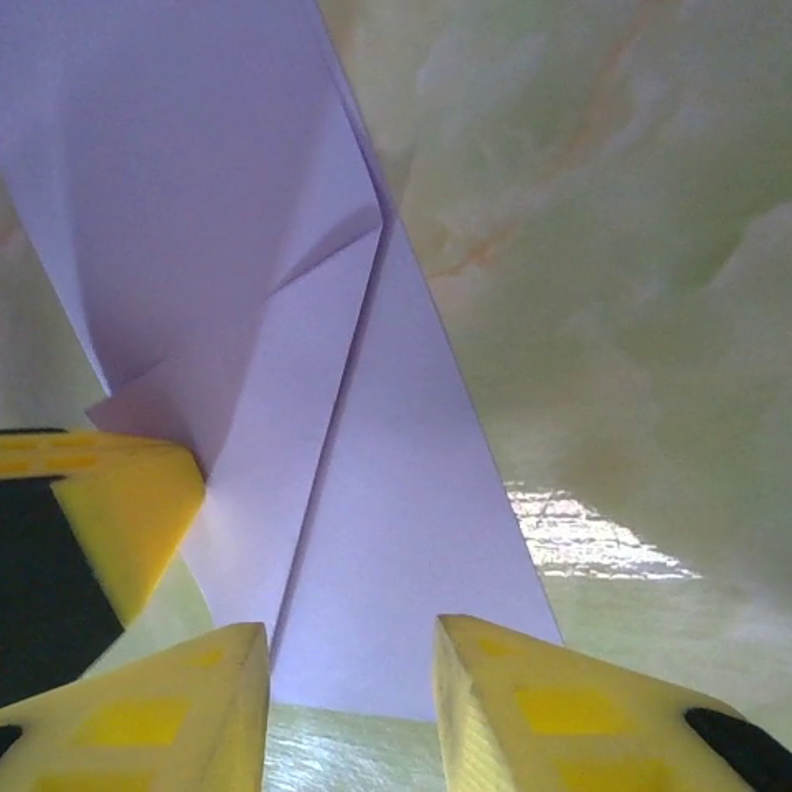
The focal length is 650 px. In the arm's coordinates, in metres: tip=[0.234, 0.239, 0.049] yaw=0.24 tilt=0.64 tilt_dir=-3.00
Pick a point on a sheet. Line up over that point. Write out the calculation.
Sheet: pixel (350, 497)
Going straight down, the gripper lands at: (466, 528)
Offset right in the image ≈ -0.026 m
Offset up in the image ≈ -0.002 m
Image right, in the arm's axes = (cos(yaw), sin(yaw)) = (cos(0.24), sin(0.24)) = (0.971, 0.238)
Image up, in the arm's axes = (-sin(yaw), cos(yaw)) = (-0.238, 0.971)
Move = offset right × image right + offset up × image up = -0.026 × (0.971, 0.238) + (-0.002) × (-0.238, 0.971) = (-0.025, -0.008) m
New position = tip + move = (0.234, 0.239) + (-0.025, -0.008) = (0.209, 0.231) m
Distance to move = √((-0.025)² + (-0.008)²) = 0.026 m
Lined up to begin with (within 0.02 m)? 0.026 ≥ 0.02, so no
